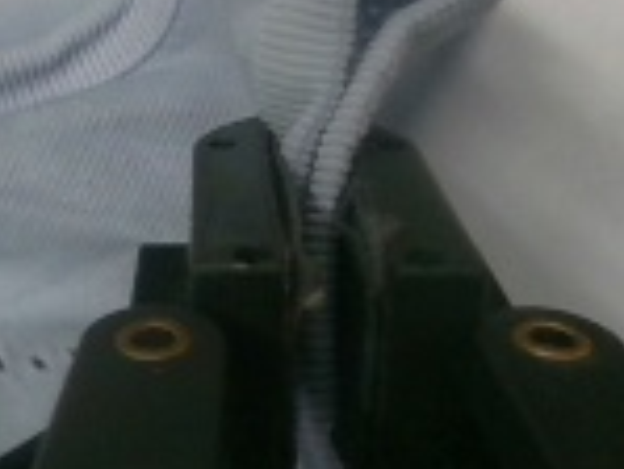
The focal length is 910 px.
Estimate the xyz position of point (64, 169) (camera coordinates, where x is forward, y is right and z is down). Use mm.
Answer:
(142, -40, -10)

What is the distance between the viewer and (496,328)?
0.255 feet

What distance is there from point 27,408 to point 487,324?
0.229 feet

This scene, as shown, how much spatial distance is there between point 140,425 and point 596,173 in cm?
10.8

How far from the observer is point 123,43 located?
15.5 centimetres

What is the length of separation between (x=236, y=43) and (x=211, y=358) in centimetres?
8.3

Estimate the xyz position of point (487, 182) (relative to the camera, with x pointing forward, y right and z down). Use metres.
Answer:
(0.152, 0.028, -0.009)

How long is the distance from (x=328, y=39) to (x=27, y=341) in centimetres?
6.0

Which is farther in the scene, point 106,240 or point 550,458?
point 106,240

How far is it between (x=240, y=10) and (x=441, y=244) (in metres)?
0.07

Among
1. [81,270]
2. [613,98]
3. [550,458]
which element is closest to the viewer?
[550,458]

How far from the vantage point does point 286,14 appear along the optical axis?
11.8 centimetres

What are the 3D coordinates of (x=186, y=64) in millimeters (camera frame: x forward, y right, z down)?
(153, -22, -29)

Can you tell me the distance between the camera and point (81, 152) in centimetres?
14.3

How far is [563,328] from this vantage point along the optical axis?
0.08 m

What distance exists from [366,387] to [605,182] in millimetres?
83

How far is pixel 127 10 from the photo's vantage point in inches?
6.15

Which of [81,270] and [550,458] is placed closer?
[550,458]

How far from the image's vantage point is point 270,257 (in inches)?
3.21

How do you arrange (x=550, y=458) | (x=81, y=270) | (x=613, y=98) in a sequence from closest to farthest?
(x=550, y=458) → (x=81, y=270) → (x=613, y=98)

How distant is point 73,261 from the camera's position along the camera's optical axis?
0.14 m

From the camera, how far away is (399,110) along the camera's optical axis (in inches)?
6.16
